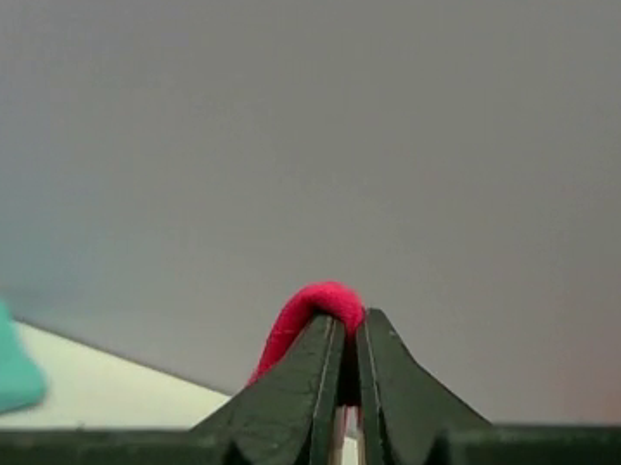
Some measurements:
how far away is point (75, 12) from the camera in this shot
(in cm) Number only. 70.3
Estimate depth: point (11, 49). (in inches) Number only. 29.3
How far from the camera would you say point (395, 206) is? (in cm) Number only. 71.2
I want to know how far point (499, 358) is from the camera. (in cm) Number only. 77.1
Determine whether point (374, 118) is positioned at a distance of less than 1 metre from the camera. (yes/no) Yes.
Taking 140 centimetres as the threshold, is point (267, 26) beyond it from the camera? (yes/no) No.
